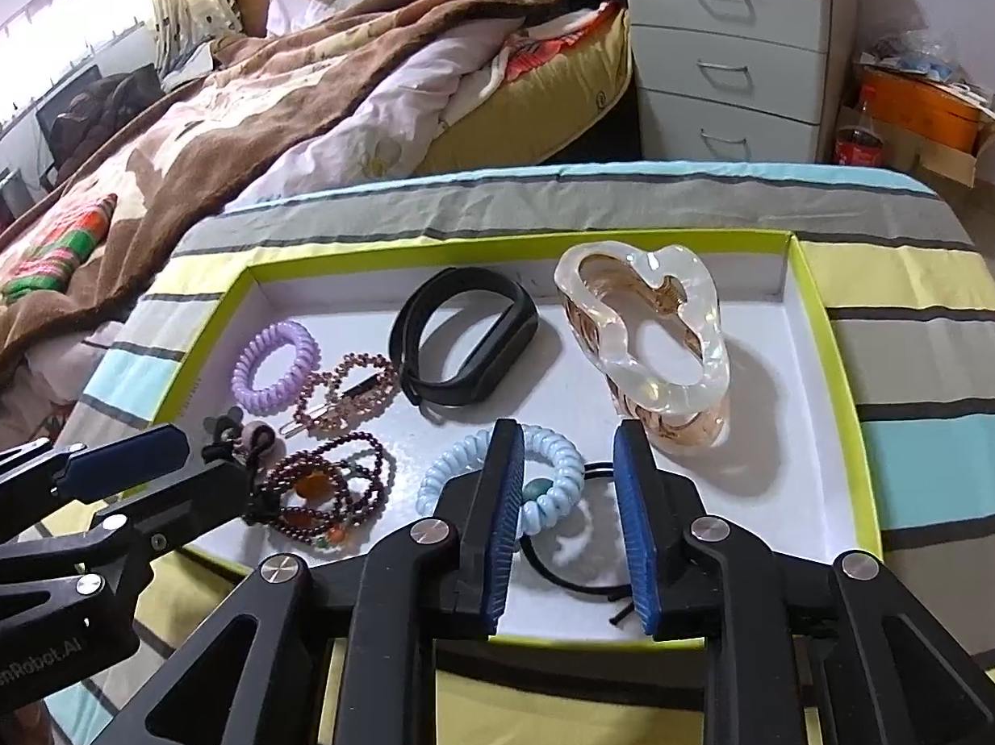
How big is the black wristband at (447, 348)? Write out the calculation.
Actual size: about 6.5 cm
Endpoints: (409, 400), (502, 275)
Size in the image = sqrt((502 - 409)^2 + (400 - 275)^2) = 156 px
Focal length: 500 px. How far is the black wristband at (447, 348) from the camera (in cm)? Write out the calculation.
Depth = focal length * actual size / size in the image = 500 * 6.5 / 156 = 20.8 cm
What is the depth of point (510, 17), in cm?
80.6
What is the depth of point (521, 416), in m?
0.18
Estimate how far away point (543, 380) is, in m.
0.19
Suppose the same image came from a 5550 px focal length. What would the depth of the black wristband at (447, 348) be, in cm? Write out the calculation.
Depth = focal length * actual size / size in the image = 5550 * 6.5 / 156 = 231.2 cm
